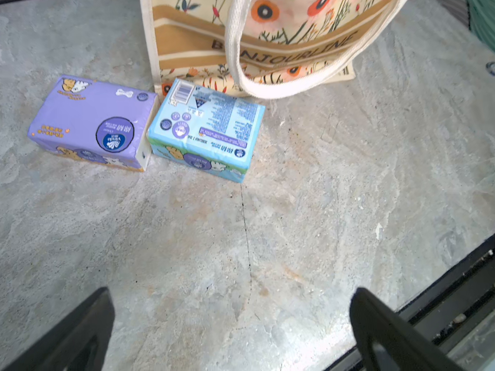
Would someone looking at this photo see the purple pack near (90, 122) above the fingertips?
yes
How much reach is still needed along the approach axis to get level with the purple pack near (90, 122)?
approximately 23.7 cm
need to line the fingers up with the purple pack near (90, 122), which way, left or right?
left
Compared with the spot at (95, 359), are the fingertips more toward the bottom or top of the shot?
top
